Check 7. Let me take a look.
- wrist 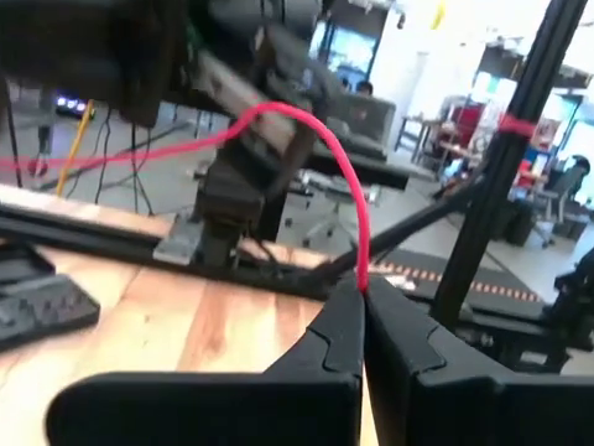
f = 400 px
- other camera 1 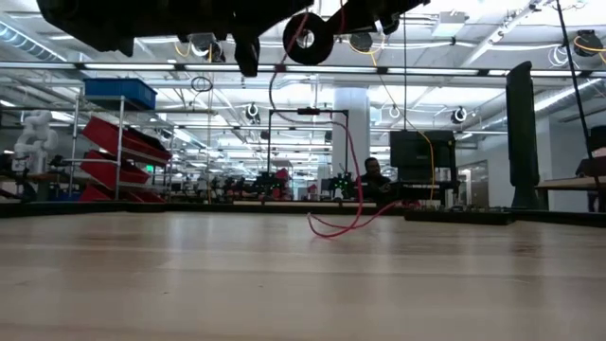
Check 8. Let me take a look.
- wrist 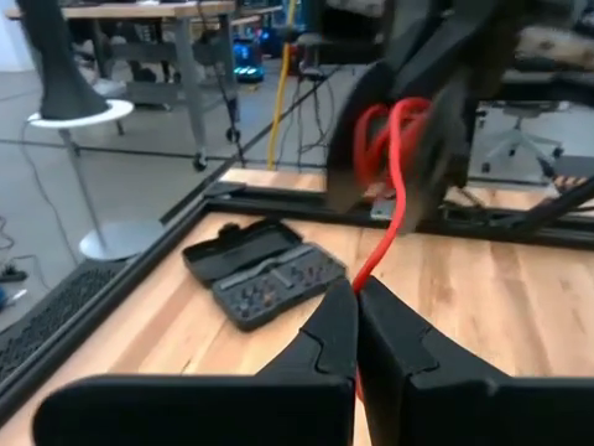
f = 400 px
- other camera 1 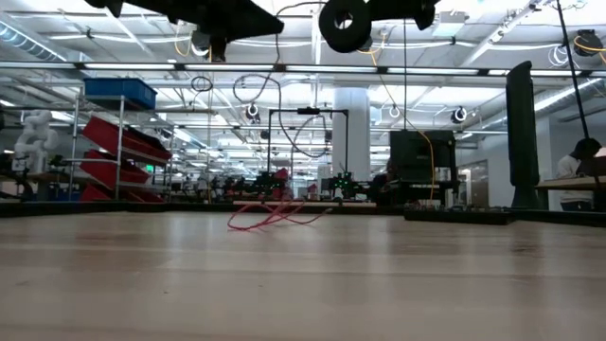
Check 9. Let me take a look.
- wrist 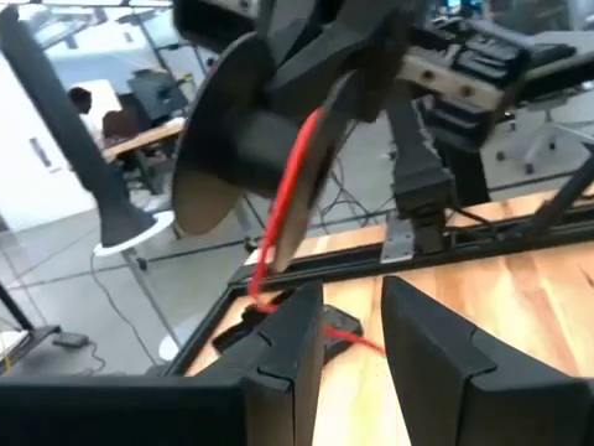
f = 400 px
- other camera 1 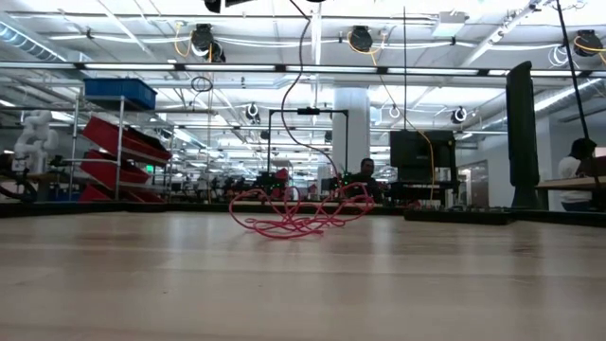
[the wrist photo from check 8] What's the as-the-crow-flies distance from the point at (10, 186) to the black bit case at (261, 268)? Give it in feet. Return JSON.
{"estimate_ft": 9.6}

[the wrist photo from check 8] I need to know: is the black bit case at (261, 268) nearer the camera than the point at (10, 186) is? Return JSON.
{"estimate": true}

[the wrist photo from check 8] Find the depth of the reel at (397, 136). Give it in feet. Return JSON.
{"estimate_ft": 0.5}

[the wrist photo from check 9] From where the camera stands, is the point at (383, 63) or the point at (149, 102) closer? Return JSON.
{"estimate": "point at (383, 63)"}

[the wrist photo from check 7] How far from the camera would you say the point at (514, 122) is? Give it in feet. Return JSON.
{"estimate_ft": 1.7}

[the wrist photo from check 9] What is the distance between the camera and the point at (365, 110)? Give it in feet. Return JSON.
{"estimate_ft": 0.7}

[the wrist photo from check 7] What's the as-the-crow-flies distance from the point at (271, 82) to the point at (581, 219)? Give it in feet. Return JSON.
{"estimate_ft": 17.5}

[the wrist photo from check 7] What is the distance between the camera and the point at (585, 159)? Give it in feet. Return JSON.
{"estimate_ft": 14.5}

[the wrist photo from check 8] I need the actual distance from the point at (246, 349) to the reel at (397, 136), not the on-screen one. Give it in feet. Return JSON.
{"estimate_ft": 1.1}

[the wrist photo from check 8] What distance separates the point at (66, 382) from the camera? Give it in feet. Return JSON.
{"estimate_ft": 1.4}

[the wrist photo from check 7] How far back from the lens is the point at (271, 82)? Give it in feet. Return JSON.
{"estimate_ft": 0.5}

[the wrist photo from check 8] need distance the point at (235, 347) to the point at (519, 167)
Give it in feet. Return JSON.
{"estimate_ft": 8.8}

